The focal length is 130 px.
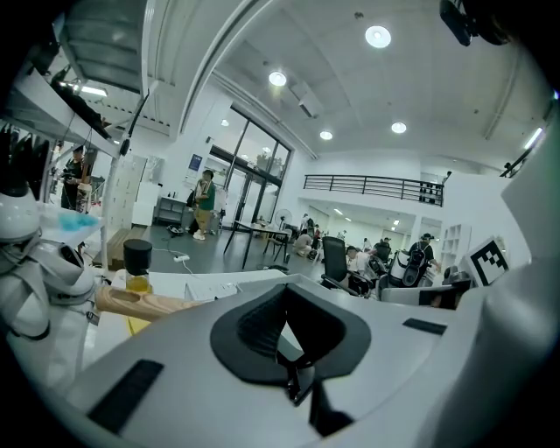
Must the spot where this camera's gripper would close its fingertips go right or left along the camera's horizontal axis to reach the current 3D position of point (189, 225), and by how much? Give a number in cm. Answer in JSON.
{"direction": "left", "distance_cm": 240.9}

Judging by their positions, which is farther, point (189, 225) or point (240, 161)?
point (240, 161)

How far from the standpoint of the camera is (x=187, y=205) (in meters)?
3.21

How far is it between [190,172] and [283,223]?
3.77 metres

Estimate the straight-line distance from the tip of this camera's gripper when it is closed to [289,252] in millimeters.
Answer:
3945

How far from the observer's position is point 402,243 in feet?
17.61

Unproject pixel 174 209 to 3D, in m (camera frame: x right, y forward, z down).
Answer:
(-2.877, 2.983, -0.316)

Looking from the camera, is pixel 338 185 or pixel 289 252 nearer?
pixel 289 252

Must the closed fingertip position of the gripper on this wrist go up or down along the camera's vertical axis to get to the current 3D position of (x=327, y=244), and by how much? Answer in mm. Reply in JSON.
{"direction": "down", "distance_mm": 174}

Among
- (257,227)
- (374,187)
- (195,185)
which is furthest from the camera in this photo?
(374,187)

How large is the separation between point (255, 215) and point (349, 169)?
4603 mm

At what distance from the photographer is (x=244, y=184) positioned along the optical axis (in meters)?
4.74

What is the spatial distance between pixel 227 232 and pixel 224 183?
1.66m

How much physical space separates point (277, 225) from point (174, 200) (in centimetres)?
374.0

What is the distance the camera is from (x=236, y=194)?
15.014ft

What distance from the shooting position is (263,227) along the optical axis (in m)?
2.66

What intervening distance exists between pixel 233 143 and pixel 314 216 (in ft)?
17.21

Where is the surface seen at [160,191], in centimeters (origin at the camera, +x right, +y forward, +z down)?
(-315.0, 269.0, -78.5)

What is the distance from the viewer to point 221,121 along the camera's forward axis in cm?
341.7

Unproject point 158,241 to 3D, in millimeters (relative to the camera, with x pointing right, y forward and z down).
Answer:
(-2292, 1933, 370)

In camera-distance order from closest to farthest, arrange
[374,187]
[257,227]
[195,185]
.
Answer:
[257,227], [195,185], [374,187]

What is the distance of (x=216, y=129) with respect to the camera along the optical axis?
339.0 cm

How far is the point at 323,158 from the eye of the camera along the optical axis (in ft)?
20.60

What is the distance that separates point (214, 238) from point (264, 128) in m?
4.60

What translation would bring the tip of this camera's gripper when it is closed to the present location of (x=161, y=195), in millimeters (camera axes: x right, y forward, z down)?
(-3179, 2641, -733)

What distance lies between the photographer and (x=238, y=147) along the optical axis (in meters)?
4.24

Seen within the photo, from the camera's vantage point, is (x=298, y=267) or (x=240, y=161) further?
(x=240, y=161)
